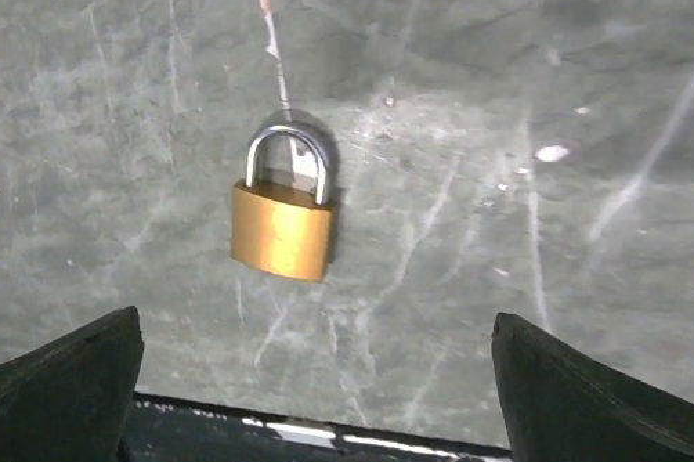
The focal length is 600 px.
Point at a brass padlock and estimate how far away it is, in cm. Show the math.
Pixel: (284, 216)
Edge pixels: (280, 274), (287, 122)
Span in pixels = √((287 − 280)² + (274 − 122)²) = 152 px
Physical span ≈ 5.5 cm
Distance = focal length × physical span ÷ span in pixels = 600 × 5.5 ÷ 152 = 21.7 cm
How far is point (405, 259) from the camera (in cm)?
21.7
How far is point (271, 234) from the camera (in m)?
0.213
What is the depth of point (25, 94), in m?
0.232
